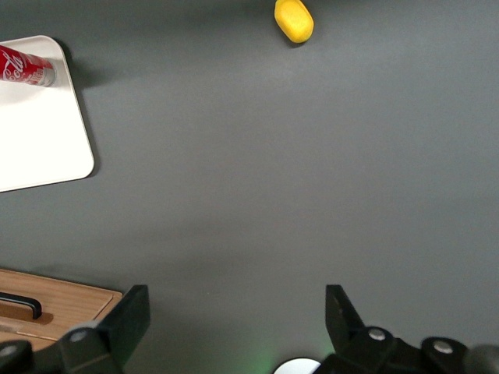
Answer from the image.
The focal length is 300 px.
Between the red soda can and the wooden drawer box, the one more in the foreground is the red soda can.
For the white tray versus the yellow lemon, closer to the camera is the yellow lemon.
